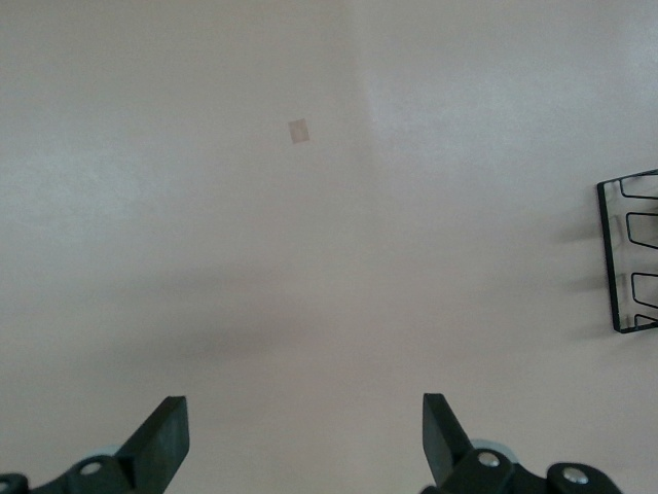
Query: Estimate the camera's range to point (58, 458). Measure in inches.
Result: ~24.4 inches
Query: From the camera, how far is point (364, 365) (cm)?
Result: ~59.6 centimetres
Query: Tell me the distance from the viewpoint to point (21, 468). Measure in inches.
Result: ~24.5 inches
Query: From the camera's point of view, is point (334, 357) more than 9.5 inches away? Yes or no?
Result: yes
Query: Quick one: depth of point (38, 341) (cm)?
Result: ~59.2 centimetres
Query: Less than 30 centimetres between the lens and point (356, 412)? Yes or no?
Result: no
